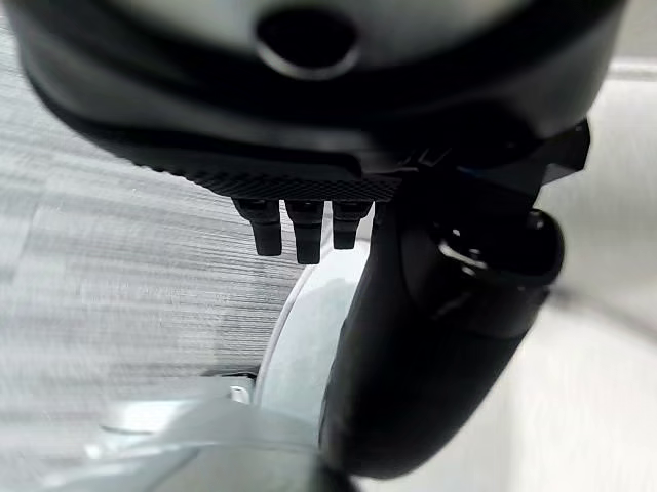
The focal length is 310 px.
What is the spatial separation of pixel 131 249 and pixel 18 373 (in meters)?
0.26

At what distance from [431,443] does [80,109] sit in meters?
0.10

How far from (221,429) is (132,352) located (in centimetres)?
44.2

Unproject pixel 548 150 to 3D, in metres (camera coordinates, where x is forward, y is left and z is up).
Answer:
(0.060, -0.040, 0.021)

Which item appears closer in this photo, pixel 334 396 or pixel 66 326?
pixel 334 396

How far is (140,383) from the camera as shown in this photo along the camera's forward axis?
552 mm

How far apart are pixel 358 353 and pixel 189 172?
0.06m

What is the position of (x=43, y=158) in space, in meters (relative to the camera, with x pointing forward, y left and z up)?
(0.572, 0.556, 0.186)

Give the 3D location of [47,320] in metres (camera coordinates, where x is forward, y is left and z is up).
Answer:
(0.530, 0.507, -0.107)

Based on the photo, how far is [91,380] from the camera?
1.748 ft

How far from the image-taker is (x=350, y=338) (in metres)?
0.07

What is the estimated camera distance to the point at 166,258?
60.3cm

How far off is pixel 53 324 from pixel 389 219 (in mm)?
701

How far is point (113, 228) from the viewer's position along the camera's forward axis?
58.6 cm

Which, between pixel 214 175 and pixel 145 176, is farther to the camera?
pixel 145 176

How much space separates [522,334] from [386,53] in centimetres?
5.6

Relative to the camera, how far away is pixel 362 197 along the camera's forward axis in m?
0.08

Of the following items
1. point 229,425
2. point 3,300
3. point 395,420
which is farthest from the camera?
point 3,300

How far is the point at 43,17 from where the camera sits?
0.04m

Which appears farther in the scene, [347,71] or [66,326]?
[66,326]

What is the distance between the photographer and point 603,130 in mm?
168

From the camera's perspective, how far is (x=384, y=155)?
60 mm

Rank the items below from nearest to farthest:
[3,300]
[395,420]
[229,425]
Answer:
[395,420] < [229,425] < [3,300]
